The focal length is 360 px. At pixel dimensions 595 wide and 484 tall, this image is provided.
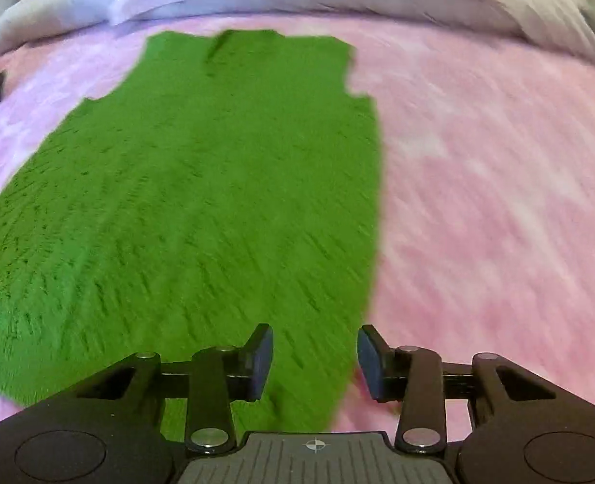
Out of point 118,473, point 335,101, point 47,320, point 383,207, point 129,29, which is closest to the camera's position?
point 118,473

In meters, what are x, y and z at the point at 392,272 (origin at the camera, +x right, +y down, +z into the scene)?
(0.070, 0.023, 0.259)

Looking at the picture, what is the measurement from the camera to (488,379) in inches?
2.87

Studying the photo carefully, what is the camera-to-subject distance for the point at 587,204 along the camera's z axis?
0.295m

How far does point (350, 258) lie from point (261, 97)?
0.778ft

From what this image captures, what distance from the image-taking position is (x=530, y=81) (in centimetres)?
44.8

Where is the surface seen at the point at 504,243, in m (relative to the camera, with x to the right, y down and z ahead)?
(0.178, 0.001, 0.272)

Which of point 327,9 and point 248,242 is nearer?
point 248,242

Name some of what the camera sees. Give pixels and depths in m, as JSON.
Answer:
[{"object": "pink blanket", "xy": [533, 202], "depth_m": 0.299}]

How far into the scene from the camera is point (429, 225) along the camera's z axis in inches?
11.40

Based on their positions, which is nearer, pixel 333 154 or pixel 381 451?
pixel 381 451

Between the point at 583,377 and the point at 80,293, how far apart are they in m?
0.383

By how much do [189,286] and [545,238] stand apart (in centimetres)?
30.4

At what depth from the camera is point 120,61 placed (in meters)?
0.535

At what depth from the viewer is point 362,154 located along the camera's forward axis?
333mm

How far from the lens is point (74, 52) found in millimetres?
602

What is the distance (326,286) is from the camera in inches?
9.44

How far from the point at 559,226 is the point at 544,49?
50.4cm
